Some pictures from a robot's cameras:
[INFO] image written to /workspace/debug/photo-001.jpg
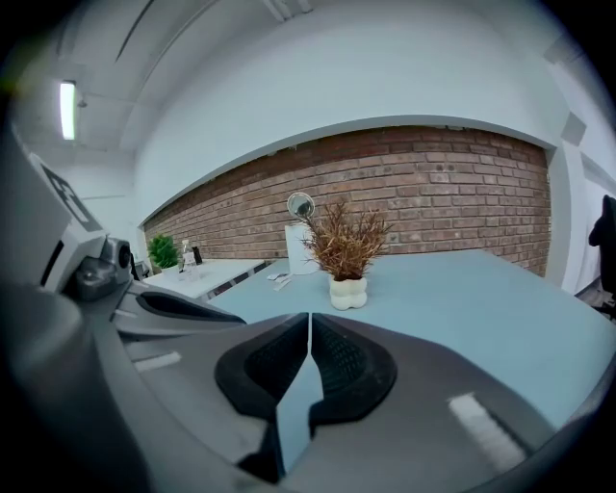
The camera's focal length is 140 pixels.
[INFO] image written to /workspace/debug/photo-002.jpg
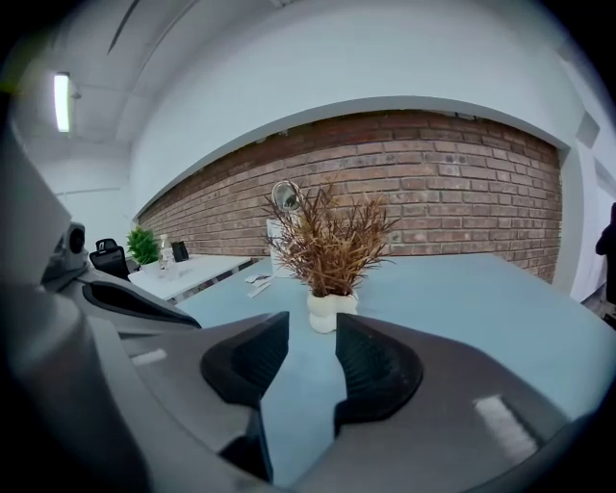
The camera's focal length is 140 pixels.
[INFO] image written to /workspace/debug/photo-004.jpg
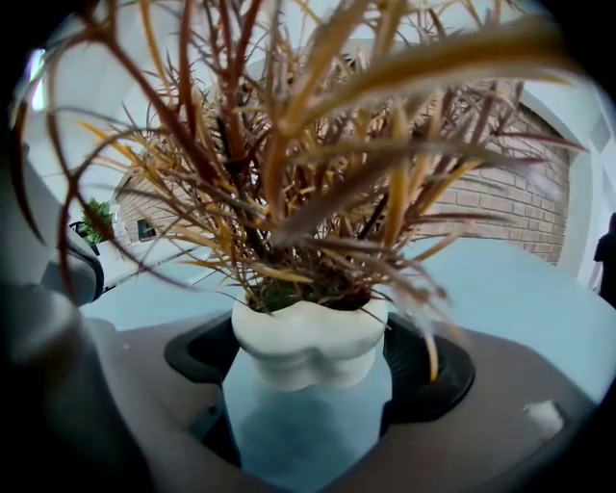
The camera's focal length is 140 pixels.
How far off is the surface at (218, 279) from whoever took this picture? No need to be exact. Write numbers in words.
Twenty-five centimetres.
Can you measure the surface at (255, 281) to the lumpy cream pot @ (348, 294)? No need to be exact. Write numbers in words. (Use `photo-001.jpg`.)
Forty-two centimetres.
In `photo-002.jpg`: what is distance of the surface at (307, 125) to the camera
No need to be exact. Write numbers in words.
Sixty-three centimetres.
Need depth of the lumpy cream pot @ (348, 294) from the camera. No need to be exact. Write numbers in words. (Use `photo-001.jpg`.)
Thirty-three centimetres.
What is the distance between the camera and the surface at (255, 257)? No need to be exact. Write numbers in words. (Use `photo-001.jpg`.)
One hundred three centimetres.
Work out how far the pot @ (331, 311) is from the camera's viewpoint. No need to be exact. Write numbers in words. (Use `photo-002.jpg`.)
Twenty-three centimetres.
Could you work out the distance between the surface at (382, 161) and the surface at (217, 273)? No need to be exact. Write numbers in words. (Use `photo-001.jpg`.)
One hundred fourteen centimetres.
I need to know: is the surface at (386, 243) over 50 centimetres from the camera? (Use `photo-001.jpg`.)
Yes.
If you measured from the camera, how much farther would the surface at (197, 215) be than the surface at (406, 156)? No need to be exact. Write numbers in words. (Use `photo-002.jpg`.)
Fifty-four centimetres.
